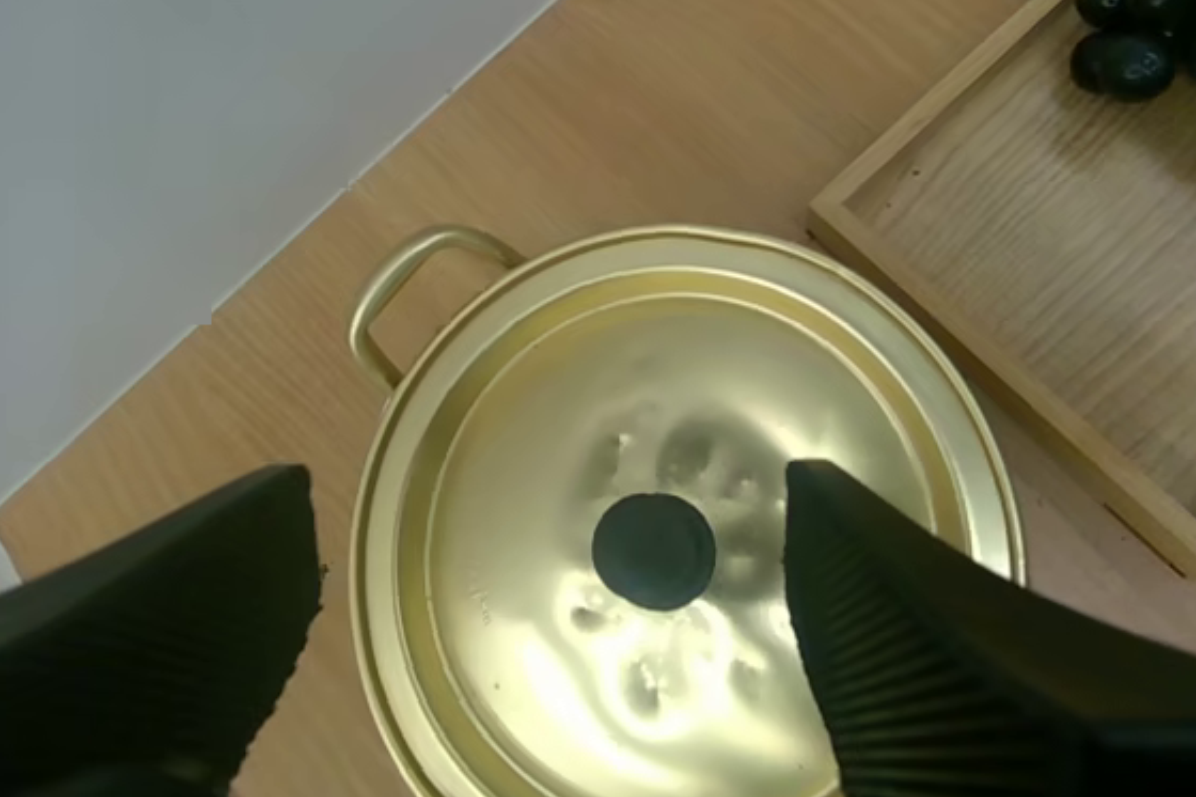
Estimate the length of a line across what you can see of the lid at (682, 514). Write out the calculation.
Actual size ≈ 16.8 cm
Edges: (354, 517), (1016, 511)
Apparent size = √((1016 − 354)² + (517 − 511)²) = 662 px
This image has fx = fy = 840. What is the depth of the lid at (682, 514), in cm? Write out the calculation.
Distance = focal length × actual size / apparent size = 840 × 16.8 / 662 = 21.3 cm
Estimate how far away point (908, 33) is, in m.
0.317
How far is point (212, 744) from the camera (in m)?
0.087
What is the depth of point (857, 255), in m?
0.276
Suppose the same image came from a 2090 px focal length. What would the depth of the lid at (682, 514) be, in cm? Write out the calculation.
Distance = focal length × actual size / apparent size = 2090 × 16.8 / 662 = 53.0 cm
